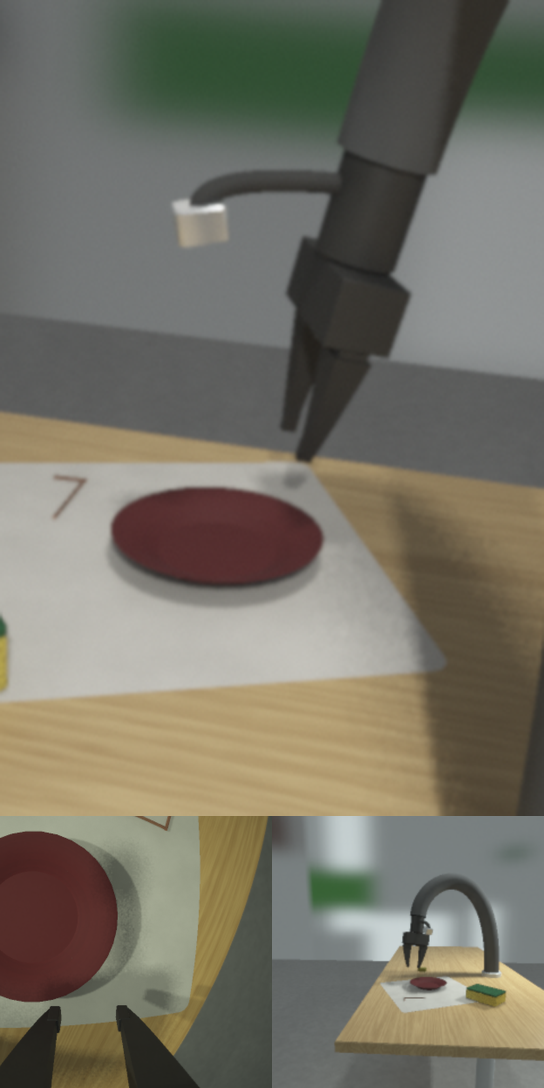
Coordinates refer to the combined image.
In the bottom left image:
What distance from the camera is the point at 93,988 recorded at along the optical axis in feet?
0.760

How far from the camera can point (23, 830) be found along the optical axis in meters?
0.172

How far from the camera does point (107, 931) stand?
204mm

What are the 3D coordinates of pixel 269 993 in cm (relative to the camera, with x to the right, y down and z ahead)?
(110.7, 33.5, 170.9)

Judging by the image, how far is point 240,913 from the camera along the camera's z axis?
0.279m

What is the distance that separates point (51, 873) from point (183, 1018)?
22.5cm

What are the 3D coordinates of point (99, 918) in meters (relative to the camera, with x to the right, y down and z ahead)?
(-0.032, -0.030, 0.203)

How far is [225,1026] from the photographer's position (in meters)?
1.595

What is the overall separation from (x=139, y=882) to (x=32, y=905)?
4.11 inches

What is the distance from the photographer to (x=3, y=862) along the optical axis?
0.164 meters

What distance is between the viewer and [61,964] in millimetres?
206

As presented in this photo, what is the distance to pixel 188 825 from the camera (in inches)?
8.94

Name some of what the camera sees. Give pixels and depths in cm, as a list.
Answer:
- hex key (140, 816): 20.4 cm
- plate (32, 916): 19.1 cm
